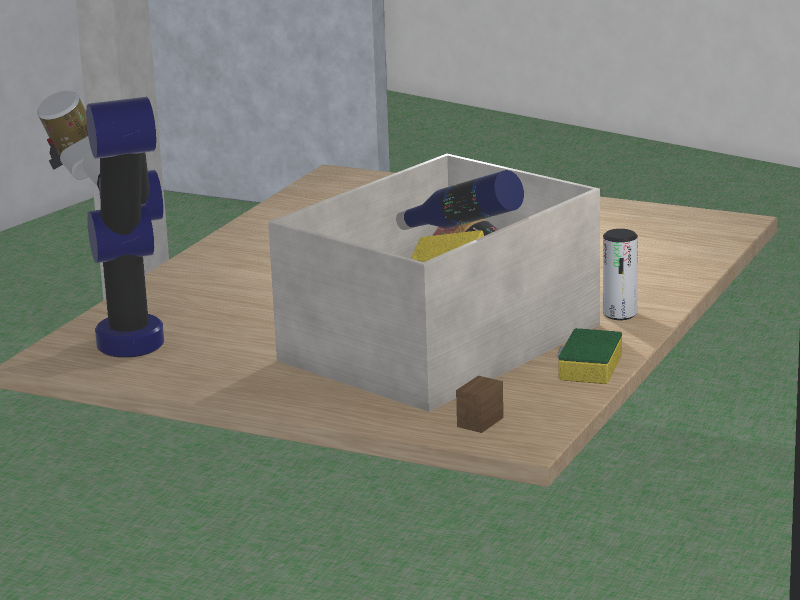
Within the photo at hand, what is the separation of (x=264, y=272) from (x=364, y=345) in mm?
532

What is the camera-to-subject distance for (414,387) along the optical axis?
9.540 ft

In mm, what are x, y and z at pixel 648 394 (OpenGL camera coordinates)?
(571, -217, -4767)

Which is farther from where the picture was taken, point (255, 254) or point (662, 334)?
point (255, 254)

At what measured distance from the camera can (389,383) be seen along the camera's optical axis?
2940mm

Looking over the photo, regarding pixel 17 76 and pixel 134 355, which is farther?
pixel 17 76

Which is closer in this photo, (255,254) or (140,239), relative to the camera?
(140,239)

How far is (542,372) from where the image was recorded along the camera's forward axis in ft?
9.897

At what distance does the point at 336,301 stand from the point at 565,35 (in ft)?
12.670

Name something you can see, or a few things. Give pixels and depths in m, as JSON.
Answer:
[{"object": "can", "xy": [63, 119], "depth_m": 3.390}, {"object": "sponge", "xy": [590, 356], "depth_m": 2.970}]

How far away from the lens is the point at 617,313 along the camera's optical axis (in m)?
3.184

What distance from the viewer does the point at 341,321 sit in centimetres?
296.9

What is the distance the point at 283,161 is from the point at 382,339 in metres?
3.177

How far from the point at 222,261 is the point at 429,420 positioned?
746mm

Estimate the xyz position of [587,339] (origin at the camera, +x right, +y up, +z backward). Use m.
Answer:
(0.274, -0.058, -3.028)

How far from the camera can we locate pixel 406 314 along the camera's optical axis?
9.431ft

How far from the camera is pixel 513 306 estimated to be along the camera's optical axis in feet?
9.837

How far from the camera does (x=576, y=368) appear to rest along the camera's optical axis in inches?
116.99
